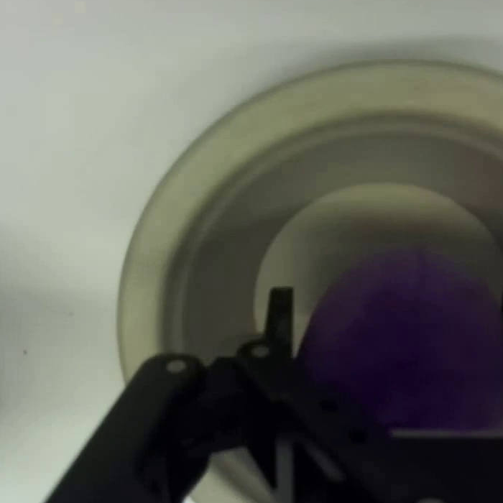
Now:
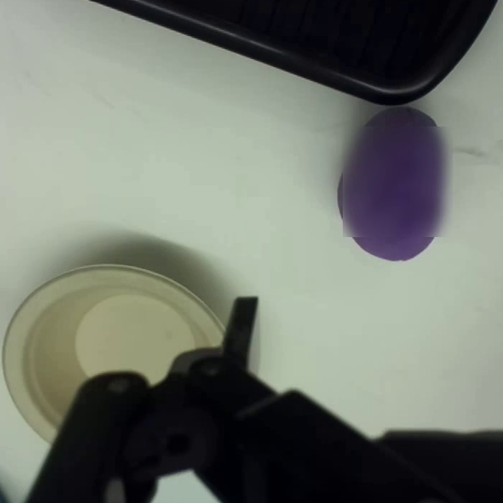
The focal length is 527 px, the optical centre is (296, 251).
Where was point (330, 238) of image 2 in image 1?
out of view
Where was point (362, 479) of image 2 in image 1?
on the gripper
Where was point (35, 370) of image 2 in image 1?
hidden
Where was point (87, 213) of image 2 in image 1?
[222, 83]
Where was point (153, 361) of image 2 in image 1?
hidden
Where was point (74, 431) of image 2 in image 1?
on the gripper
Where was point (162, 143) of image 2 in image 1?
out of view
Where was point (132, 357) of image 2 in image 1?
hidden
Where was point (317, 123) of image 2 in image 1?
out of view
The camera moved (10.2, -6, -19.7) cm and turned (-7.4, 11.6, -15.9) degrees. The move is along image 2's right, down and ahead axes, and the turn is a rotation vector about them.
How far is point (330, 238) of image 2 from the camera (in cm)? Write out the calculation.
Same point in image 1: out of view, so can't triangulate
Estimated depth ~ 35.7 cm
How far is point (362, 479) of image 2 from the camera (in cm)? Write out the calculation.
Same point in image 1: it moves with the camera, so can't triangulate
Estimated depth ~ 7.7 cm
